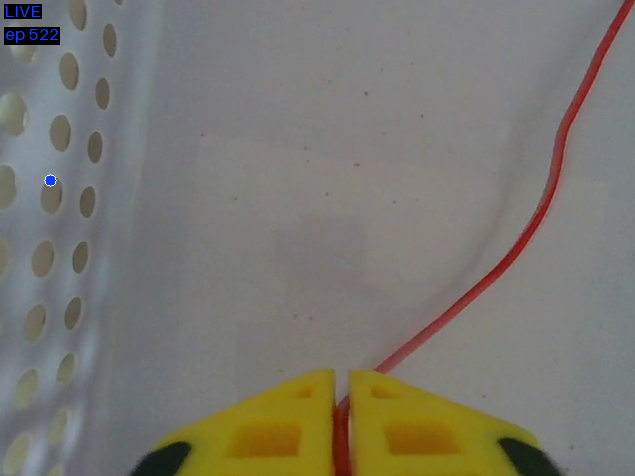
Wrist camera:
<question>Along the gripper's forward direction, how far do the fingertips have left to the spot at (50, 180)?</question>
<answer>2.8 centimetres from the fingertips.</answer>
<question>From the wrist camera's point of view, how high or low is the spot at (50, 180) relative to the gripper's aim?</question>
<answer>Just 3.7 centimetres up.</answer>
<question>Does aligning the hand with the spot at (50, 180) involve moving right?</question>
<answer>No</answer>
